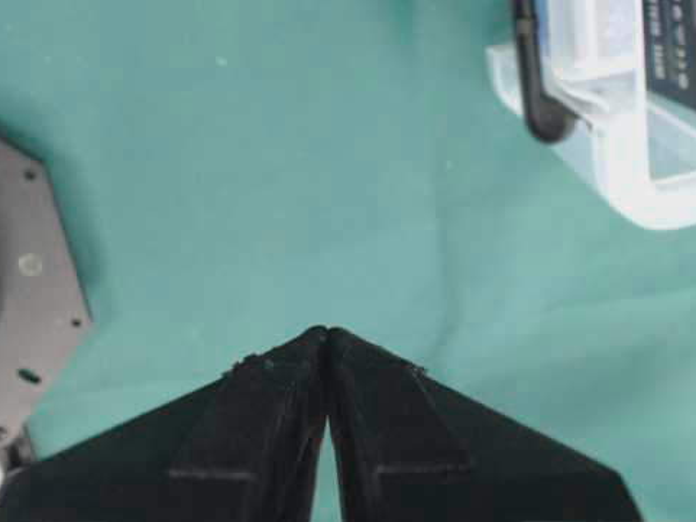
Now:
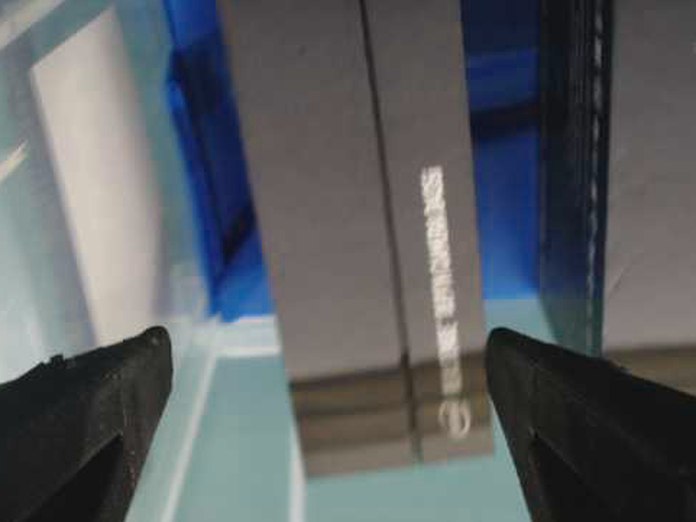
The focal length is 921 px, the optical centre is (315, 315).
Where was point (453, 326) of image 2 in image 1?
out of view
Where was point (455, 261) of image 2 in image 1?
out of view
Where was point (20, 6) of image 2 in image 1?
out of view
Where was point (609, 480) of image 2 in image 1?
on the gripper
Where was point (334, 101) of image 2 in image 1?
out of view
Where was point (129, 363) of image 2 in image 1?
on the gripper
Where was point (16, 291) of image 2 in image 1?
out of view
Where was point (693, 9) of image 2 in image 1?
out of view
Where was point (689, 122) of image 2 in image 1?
out of view
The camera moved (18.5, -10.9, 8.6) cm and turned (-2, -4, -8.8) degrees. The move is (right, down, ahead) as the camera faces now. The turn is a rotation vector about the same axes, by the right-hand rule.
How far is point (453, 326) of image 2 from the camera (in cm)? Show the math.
In image 1: out of view, so can't triangulate
Depth by eye ≈ 23.3 cm
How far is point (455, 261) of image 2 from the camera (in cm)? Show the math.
In image 1: out of view, so can't triangulate
Depth by eye ≈ 22.5 cm
